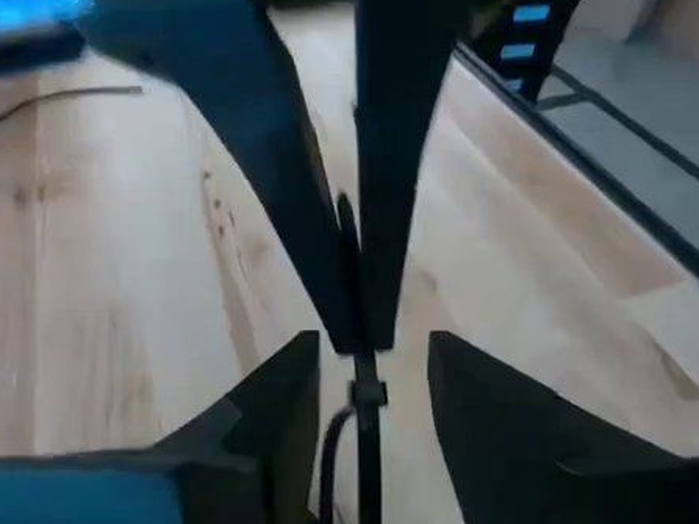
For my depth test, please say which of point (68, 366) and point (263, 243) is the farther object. point (263, 243)
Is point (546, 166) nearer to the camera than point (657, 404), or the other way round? point (657, 404)
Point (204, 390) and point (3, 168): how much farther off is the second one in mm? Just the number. 79
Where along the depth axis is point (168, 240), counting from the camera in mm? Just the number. 254
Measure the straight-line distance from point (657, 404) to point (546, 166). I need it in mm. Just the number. 165
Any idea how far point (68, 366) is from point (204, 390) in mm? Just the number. 57
